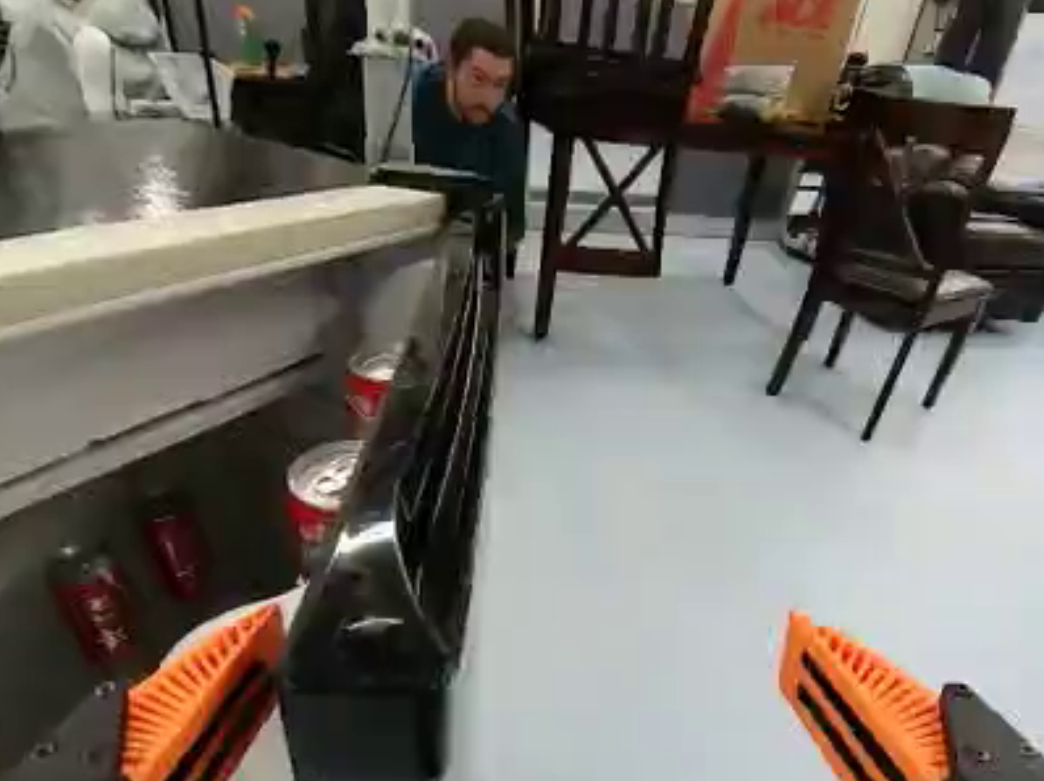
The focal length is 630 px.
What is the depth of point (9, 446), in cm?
36.1
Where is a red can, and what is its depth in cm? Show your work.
Pixel: (87, 588)
Edges: (66, 545), (123, 657)
Span in pixels = sqrt((123 - 66)^2 + (657 - 545)^2) = 126 px
Real span ≈ 11.4 cm
Depth = focal length * real span / span in pixels = 630 * 11.4 / 126 = 57.0 cm
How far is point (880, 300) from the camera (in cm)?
186.3
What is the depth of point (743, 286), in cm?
320.1
